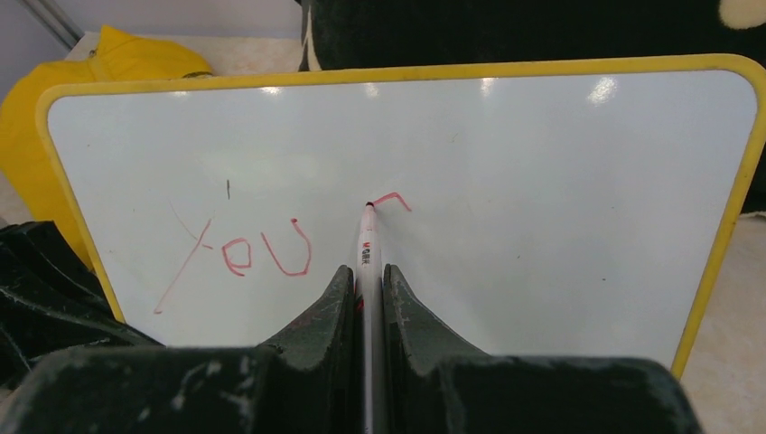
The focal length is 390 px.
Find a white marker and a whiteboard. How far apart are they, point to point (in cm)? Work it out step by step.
White marker: at (368, 253), depth: about 15.4 cm
Whiteboard: at (562, 172), depth: about 18.0 cm
Difference in the image plane: about 9.6 cm
Depth difference = 18.0 - 15.4 = 2.6 cm
Straight-line distance = sqrt(difference in the image plane^2 + depth difference^2) = sqrt(9.6^2 + 2.6^2) = 9.9 cm
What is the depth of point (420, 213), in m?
0.20
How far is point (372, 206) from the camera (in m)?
0.20
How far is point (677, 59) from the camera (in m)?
0.15
